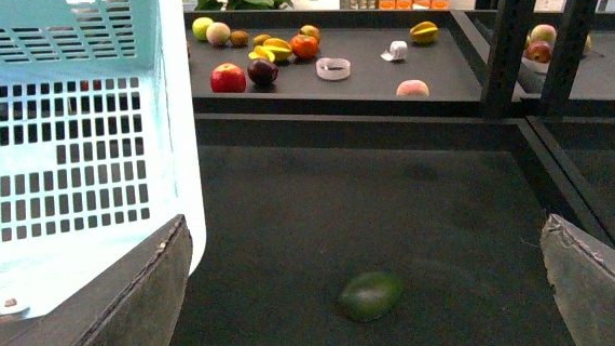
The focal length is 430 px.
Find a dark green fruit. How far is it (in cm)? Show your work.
Position in the image: (370, 295)
Edge pixels: (348, 317), (391, 273)
Size in pixels = √((391 - 348)² + (317 - 273)²) = 62 px
True size ≈ 8.0 cm
Distance = focal length · true size / size in pixels = 430 · 8.0 / 62 = 55.5 cm
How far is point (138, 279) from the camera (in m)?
0.076
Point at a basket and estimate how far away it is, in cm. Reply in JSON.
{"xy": [87, 165], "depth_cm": 44.9}
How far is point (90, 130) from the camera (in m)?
0.460
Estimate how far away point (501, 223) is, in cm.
71.7
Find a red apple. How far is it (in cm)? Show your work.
Position in the image: (229, 79)
Edge pixels: (210, 77), (245, 77)
Size in pixels = 245 - 210 = 35 px
True size ≈ 8.8 cm
Distance = focal length · true size / size in pixels = 430 · 8.8 / 35 = 108.1 cm
